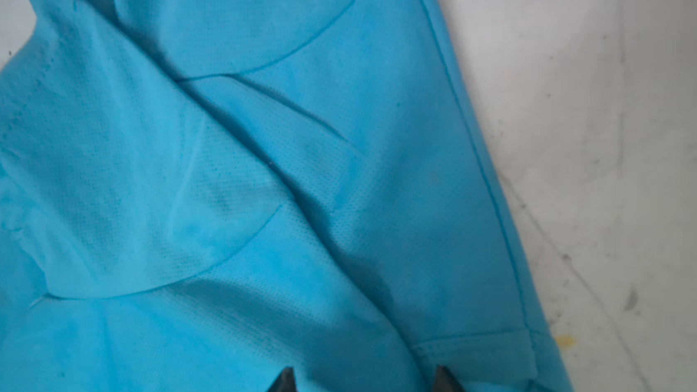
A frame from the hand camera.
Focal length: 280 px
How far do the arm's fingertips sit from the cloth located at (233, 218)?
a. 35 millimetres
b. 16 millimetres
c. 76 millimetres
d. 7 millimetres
c.

